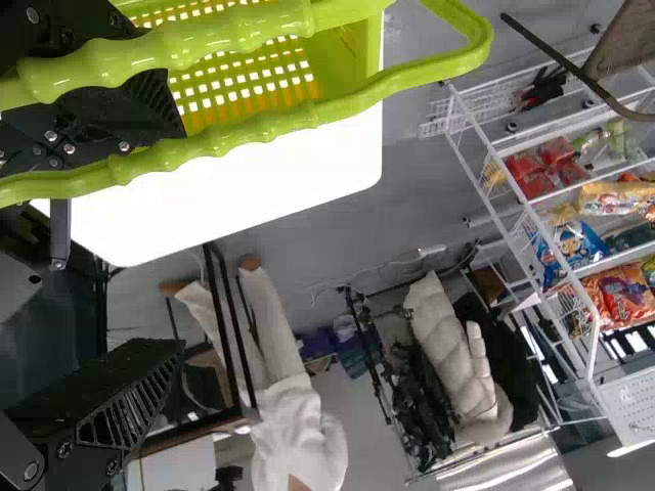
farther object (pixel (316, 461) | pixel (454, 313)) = pixel (454, 313)
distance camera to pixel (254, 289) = 250cm
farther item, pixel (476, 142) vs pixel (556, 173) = pixel (476, 142)
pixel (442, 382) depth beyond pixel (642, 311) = 182cm
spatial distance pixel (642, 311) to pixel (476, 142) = 113cm
